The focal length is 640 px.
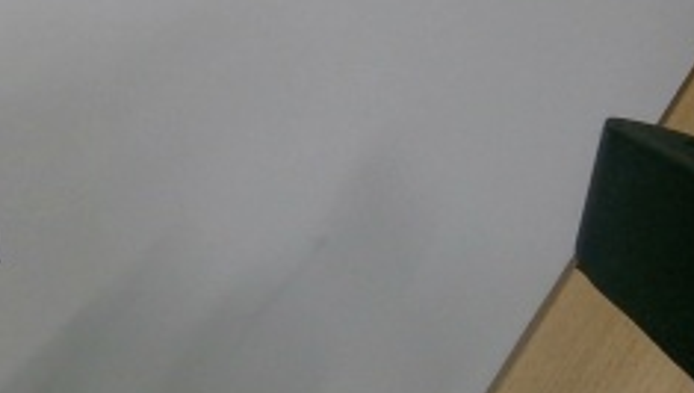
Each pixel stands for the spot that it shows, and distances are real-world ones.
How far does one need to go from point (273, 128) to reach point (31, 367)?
0.254 ft

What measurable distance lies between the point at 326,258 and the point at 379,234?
0.014m

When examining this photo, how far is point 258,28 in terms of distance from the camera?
0.569 feet

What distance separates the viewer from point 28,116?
0.143 metres

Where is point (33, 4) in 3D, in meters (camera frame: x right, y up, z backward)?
(-0.084, 0.052, -0.159)

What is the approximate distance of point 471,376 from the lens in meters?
0.141

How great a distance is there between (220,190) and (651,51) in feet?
0.459

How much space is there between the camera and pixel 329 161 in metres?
0.158

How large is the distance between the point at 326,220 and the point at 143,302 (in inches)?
1.79

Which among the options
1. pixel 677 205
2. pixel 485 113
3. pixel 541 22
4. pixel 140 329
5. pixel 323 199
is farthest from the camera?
pixel 541 22

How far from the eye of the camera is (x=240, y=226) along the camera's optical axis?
14.4cm

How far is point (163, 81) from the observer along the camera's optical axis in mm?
157

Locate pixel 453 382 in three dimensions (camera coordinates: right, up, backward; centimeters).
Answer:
(2.1, -3.8, -14.0)

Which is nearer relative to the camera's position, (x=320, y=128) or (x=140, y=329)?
(x=140, y=329)

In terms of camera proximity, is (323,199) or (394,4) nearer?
(323,199)

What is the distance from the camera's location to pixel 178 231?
0.139m

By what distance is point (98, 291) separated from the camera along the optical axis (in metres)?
0.128

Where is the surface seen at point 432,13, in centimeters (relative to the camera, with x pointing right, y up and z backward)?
(2.4, 5.4, -19.2)

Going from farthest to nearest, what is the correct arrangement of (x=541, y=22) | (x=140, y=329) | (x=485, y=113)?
(x=541, y=22) > (x=485, y=113) > (x=140, y=329)

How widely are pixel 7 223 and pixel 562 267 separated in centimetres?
12.7

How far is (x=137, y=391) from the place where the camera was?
121 millimetres

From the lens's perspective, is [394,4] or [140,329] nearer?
[140,329]

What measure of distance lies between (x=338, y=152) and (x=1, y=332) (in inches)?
3.39
